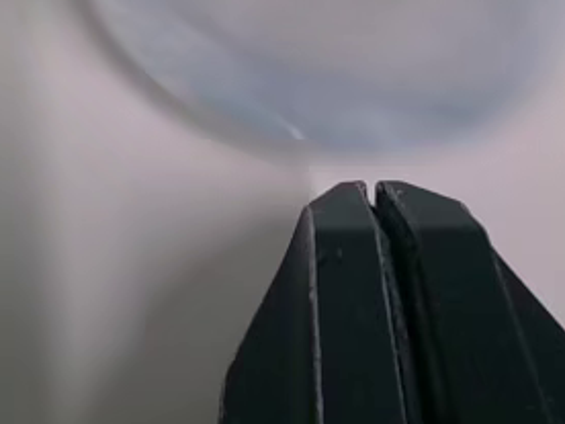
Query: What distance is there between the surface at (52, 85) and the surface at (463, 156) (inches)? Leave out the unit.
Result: 2.6
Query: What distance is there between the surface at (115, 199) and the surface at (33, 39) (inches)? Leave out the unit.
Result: 1.2
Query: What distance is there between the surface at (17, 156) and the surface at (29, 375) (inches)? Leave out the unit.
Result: 1.3
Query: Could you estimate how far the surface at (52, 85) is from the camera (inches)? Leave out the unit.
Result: 4.7
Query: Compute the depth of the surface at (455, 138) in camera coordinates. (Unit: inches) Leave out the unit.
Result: 5.2
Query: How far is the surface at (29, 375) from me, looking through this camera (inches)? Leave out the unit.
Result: 3.8
